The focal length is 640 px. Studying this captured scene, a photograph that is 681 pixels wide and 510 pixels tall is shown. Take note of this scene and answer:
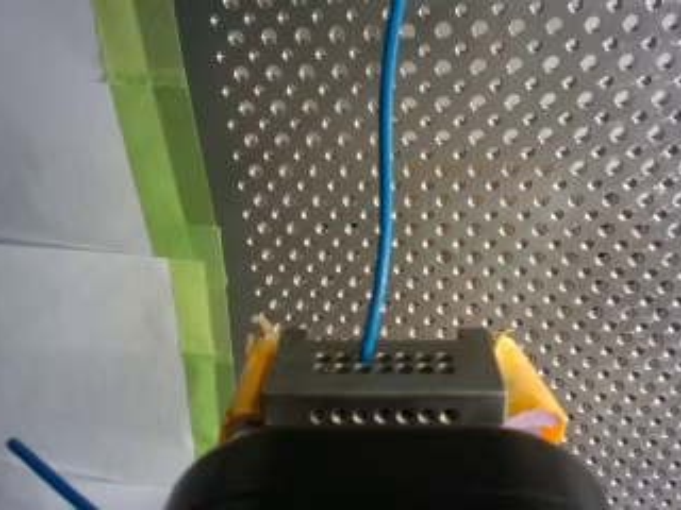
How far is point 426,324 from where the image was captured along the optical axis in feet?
1.472

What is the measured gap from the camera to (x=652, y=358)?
1.400 feet

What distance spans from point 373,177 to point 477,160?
0.065 meters

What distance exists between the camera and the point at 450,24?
1.169 feet

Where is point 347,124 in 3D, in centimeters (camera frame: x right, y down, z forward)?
(0.5, -7.9, 39.2)

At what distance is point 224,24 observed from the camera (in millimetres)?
379

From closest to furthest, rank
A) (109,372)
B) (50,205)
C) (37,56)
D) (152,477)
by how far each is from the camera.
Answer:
(37,56), (50,205), (109,372), (152,477)

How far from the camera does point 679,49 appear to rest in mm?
341

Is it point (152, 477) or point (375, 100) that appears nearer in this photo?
point (375, 100)

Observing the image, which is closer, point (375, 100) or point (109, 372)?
point (375, 100)

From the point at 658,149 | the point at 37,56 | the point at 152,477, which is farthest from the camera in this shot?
the point at 152,477

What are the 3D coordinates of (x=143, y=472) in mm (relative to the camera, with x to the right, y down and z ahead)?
(-173, 193, 572)

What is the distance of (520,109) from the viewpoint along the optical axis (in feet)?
1.211

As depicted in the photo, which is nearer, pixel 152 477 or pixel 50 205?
pixel 50 205

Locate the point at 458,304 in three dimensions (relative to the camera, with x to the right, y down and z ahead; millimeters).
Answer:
(81, 34, 434)

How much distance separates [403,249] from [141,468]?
0.324 meters

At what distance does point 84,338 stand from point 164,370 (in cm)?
6.8

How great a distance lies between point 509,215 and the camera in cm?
39.9

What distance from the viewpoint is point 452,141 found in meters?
0.385

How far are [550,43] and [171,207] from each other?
0.259 m

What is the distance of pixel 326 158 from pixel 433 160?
67mm

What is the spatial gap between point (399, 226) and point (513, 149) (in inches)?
3.41

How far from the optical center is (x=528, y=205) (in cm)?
39.4
